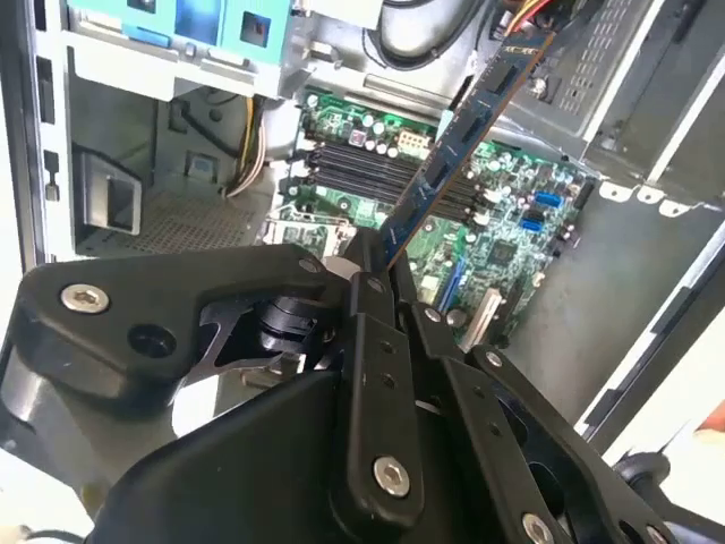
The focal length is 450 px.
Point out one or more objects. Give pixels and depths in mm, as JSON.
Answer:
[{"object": "motherboard", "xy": [515, 193], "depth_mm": 368}, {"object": "ram", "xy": [467, 124], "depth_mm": 138}]

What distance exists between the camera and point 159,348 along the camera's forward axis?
0.233ft

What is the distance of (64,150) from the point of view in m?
0.197

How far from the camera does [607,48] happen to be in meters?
0.221

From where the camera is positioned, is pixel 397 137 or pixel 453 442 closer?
pixel 453 442

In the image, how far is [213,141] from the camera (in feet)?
1.154

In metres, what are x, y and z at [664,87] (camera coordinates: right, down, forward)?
(0.218, -0.132, 0.319)

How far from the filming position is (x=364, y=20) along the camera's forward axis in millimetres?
180

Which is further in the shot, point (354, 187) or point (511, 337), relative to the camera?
point (511, 337)

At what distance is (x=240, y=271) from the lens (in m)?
0.096

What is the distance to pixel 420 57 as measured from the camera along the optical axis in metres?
0.329

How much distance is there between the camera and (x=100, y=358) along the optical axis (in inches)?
2.46

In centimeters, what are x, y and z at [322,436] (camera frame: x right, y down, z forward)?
(-0.6, 2.7, 7.3)

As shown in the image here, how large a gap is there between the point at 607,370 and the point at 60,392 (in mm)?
327

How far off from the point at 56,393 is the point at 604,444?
31.8 cm

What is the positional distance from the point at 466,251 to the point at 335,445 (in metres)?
0.341

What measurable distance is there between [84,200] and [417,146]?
223mm

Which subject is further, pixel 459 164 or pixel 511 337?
pixel 511 337
